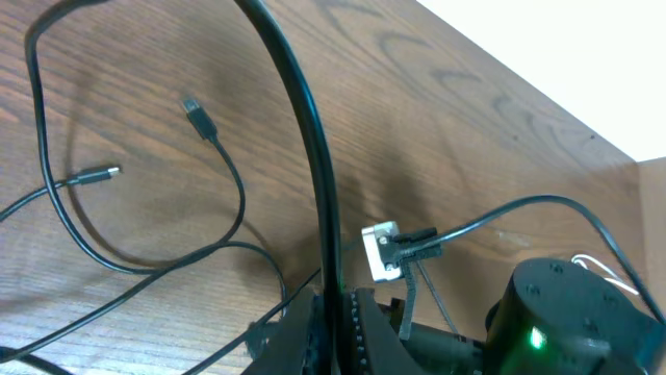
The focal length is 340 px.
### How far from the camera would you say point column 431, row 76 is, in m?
About 0.486 m.

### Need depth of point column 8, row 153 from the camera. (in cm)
Close to 24.0 cm.

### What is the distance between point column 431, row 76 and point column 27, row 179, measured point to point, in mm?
About 462 mm, straight-line.

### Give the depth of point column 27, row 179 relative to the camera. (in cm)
The depth is 24.2 cm.

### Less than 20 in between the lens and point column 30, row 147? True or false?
True.

